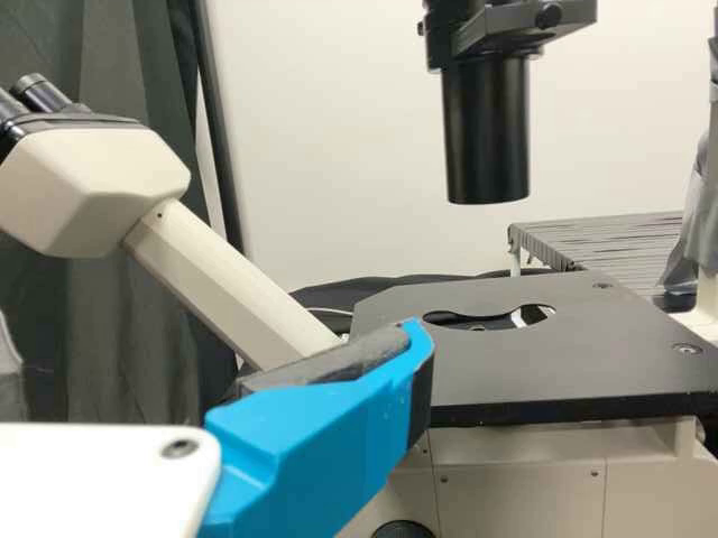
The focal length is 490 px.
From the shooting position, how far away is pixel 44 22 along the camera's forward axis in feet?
2.837

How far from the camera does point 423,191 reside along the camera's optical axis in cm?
120.9

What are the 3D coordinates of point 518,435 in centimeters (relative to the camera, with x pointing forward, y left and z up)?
(29.0, -9.4, -9.8)

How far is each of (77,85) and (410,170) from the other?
0.716m

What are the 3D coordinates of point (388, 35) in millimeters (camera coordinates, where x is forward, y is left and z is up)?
(1137, -68, 542)

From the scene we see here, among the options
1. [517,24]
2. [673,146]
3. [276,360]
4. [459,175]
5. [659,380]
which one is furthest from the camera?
[673,146]

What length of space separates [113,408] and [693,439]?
104.1 cm

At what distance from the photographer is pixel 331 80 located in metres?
1.175

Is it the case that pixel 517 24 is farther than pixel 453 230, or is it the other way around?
pixel 453 230

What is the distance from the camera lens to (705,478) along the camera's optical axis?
0.845 feet

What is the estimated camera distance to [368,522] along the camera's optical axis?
28.5 centimetres

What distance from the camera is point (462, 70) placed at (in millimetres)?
247

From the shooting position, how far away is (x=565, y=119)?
114.0 cm

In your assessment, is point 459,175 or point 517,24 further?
point 459,175

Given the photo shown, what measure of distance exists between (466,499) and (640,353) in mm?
121

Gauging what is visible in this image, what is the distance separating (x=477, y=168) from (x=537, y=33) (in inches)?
2.75

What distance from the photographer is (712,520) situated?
10.30 inches

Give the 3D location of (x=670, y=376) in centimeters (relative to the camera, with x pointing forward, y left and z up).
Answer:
(22.6, -14.2, -4.9)

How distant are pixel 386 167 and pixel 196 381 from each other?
724mm

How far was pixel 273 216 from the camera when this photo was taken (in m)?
1.271

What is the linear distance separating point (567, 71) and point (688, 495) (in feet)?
3.513

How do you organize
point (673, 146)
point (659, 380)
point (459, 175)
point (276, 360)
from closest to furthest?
1. point (659, 380)
2. point (459, 175)
3. point (276, 360)
4. point (673, 146)

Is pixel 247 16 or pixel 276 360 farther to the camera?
pixel 247 16
